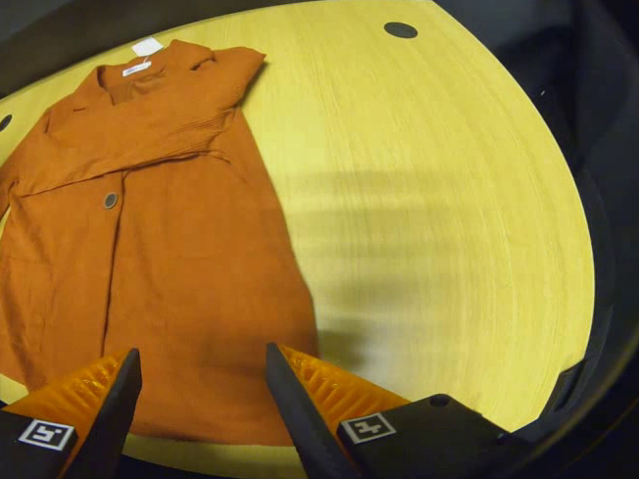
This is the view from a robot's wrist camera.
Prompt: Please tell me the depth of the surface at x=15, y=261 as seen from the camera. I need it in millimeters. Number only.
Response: 283

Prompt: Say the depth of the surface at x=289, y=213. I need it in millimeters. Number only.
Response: 310

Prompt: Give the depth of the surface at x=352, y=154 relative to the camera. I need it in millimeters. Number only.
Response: 329

